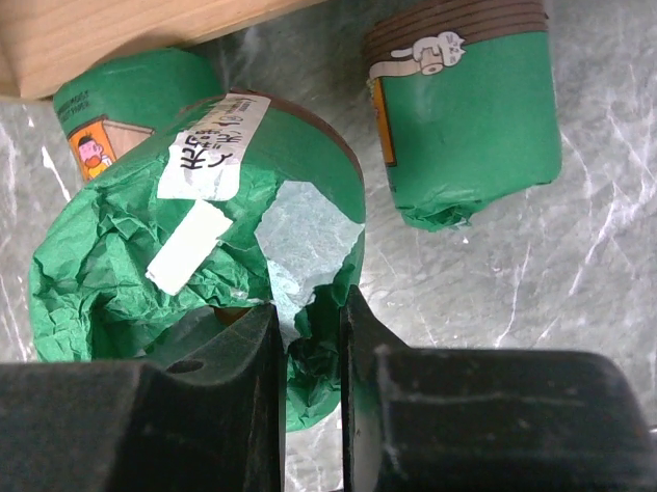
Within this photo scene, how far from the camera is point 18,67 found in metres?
0.310

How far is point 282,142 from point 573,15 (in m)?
0.293

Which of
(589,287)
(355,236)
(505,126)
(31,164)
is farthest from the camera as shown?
(31,164)

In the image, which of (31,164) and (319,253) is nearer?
(319,253)

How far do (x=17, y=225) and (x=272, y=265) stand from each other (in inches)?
17.21

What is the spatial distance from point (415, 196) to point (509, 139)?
6.3cm

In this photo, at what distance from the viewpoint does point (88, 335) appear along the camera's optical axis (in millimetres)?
110

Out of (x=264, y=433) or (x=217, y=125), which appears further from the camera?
(x=217, y=125)

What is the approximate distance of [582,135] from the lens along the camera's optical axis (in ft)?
1.016

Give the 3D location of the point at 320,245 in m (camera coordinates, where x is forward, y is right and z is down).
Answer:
(0.113, -0.002, 0.000)

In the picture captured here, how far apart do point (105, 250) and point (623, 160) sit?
1.169 feet

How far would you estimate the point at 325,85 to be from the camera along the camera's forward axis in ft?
1.100

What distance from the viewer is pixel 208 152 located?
110 millimetres

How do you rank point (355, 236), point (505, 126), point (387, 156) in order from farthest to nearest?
point (387, 156)
point (505, 126)
point (355, 236)

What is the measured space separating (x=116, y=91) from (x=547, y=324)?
37.4 centimetres

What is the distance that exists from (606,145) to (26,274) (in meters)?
0.558

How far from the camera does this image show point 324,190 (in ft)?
0.382

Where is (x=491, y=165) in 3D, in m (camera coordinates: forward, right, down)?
(0.235, 0.095, -0.047)

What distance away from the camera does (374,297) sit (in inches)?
14.54

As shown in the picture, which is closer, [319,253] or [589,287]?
[319,253]

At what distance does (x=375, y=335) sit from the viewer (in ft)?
0.309

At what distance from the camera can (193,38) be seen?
283 millimetres

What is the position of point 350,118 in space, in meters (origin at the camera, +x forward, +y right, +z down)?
(0.338, 0.019, -0.106)
